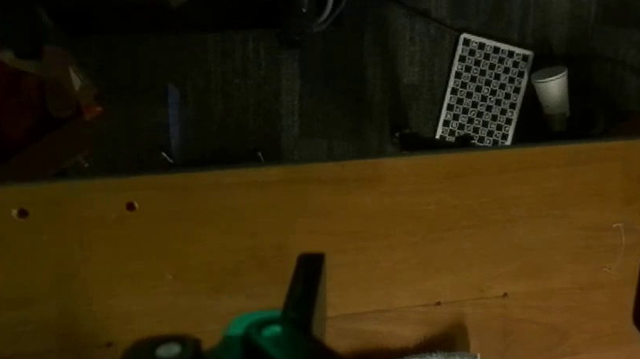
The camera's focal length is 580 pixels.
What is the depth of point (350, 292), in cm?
52.6
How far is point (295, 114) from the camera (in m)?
1.341
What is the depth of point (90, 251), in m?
0.472
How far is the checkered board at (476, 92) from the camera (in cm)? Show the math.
Real size ≈ 19.4 cm
Endpoints: (448, 85), (520, 103)
Size in pixels = √((520 - 448)² + (103 - 85)²) = 74 px
Depth = focal length · real size / size in pixels = 580 · 19.4 / 74 = 152.1 cm
